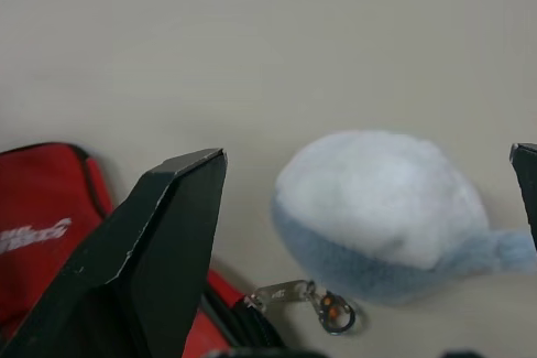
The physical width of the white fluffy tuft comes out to 1.8 in.
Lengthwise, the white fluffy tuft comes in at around 2.9 in.
